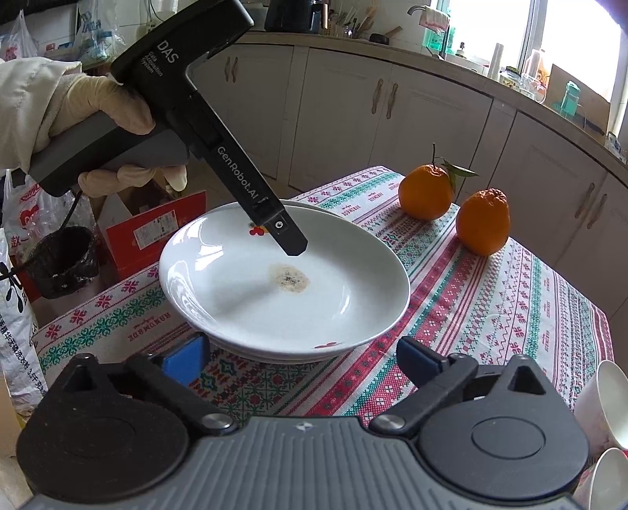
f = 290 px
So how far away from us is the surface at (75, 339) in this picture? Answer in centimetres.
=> I'd say 17.5 centimetres.
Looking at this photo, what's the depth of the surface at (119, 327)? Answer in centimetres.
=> It's roughly 19.6 centimetres from the lens.
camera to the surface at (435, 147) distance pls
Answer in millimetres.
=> The camera is 879 millimetres from the surface at (435, 147).
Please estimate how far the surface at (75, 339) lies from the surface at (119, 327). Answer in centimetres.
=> Approximately 4.2 centimetres.
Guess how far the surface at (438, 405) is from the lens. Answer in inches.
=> 2.4 inches, roughly.
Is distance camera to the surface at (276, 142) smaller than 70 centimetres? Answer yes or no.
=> No.
